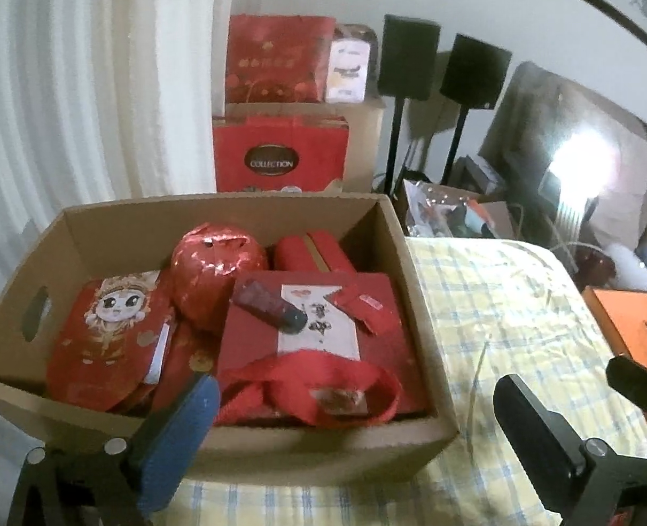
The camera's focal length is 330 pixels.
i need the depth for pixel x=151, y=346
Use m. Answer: 0.257 metres.
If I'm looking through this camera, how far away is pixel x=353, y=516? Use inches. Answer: The camera is 7.5 inches from pixel x=353, y=516.
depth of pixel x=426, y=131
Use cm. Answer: Depth: 108.6 centimetres.
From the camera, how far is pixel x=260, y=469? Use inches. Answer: It's about 6.4 inches away.
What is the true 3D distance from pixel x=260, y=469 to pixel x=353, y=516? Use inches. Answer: Straight line: 3.6 inches.
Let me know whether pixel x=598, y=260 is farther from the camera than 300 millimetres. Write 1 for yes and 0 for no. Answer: 1
